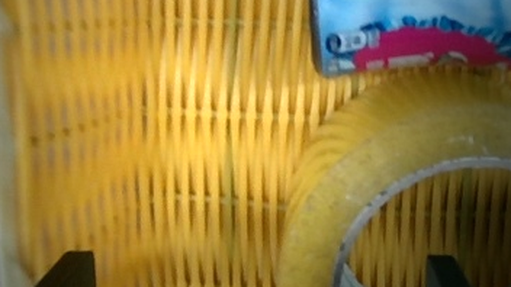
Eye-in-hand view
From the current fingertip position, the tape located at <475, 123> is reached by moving 0.06 metres to the right, 0.04 metres up and 0.01 metres back.
